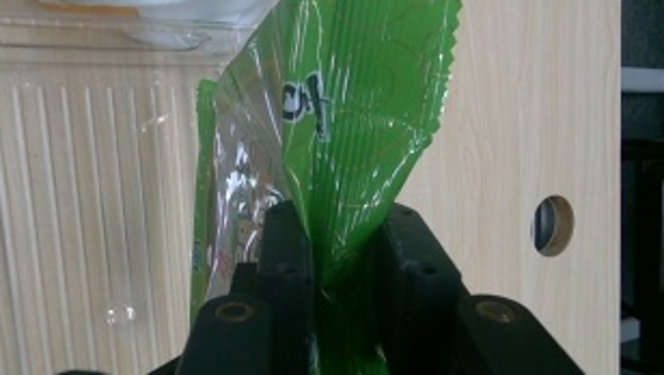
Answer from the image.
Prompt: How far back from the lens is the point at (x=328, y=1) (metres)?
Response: Maybe 0.074 m.

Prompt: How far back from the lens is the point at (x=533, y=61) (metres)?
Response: Maybe 0.361 m.

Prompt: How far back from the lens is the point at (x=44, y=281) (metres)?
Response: Maybe 0.217 m.

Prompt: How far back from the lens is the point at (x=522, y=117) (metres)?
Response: Maybe 0.359 m.

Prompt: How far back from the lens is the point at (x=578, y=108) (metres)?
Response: Maybe 0.387 m.

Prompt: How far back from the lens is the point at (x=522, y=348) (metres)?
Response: Maybe 0.062 m.

